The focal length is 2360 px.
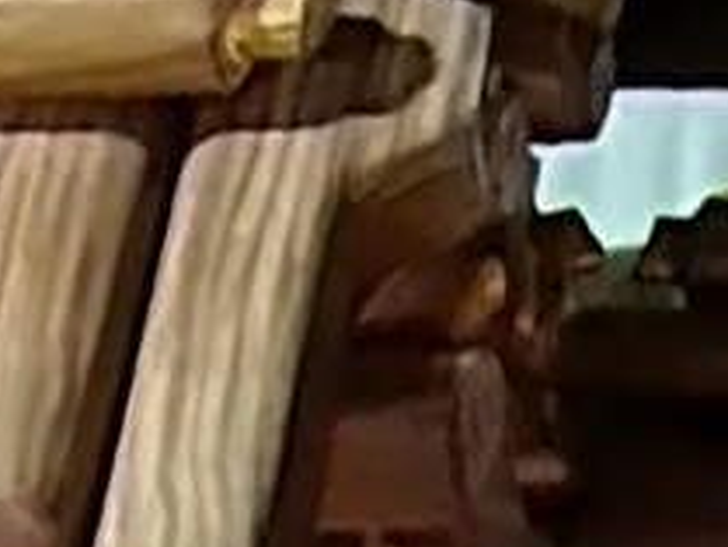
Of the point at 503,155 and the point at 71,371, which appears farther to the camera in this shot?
the point at 503,155

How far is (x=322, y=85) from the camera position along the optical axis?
70.8 centimetres

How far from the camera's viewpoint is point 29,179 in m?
0.68

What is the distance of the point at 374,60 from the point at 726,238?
0.49m

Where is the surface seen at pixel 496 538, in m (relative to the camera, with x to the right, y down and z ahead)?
(0.040, 0.080, 0.718)

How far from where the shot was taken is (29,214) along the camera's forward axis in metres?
0.67

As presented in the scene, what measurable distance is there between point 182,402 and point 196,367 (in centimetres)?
1.3

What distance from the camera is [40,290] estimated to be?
2.102ft

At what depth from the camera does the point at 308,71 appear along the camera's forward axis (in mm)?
699

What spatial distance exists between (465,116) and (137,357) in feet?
0.45

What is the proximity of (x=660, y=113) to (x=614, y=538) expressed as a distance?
383 millimetres

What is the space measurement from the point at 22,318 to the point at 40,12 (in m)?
0.10

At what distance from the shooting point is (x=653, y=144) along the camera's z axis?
4.174 ft

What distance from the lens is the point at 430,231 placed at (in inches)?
26.41

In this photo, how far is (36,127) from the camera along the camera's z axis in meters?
0.69

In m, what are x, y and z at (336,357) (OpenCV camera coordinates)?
(-0.007, 0.022, 0.629)

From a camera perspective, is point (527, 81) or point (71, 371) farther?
point (527, 81)

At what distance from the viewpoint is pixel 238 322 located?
598 mm

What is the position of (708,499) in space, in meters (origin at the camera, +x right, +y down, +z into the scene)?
(0.144, 0.095, 0.983)

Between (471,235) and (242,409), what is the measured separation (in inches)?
5.02
